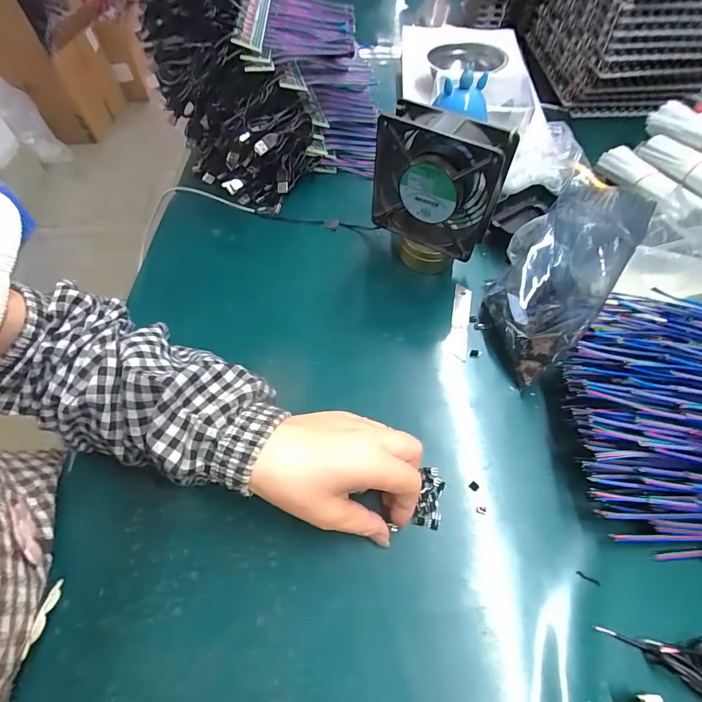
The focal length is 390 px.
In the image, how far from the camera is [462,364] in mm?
379

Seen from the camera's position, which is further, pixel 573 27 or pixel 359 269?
pixel 573 27

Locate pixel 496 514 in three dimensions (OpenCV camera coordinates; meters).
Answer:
(0.114, 0.128, 0.306)

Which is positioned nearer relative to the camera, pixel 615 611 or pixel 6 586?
pixel 6 586

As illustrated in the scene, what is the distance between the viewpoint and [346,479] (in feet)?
0.815

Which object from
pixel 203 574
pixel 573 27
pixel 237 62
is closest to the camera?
pixel 203 574

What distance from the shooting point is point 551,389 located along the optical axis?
35.9 centimetres

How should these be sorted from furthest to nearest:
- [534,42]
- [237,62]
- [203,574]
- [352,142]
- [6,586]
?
[534,42] → [352,142] → [237,62] → [203,574] → [6,586]

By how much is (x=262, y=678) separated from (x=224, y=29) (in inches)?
23.14

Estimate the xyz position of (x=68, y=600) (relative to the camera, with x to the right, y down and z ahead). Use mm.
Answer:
(-194, 172, 269)

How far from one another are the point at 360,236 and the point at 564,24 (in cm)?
52.0

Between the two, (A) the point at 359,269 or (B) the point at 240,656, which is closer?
(B) the point at 240,656

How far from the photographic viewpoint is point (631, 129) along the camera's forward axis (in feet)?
2.074

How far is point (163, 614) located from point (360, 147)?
564 mm

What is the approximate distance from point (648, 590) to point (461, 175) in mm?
349

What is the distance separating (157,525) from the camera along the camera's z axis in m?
0.299

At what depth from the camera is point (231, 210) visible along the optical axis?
1.655ft

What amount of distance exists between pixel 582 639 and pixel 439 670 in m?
0.097

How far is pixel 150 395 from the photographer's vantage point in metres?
0.253

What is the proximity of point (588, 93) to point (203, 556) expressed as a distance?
77.6cm

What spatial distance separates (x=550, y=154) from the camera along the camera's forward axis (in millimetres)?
479

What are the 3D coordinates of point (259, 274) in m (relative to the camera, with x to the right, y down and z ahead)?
(-0.123, -0.103, 0.522)

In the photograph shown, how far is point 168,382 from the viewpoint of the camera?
242mm
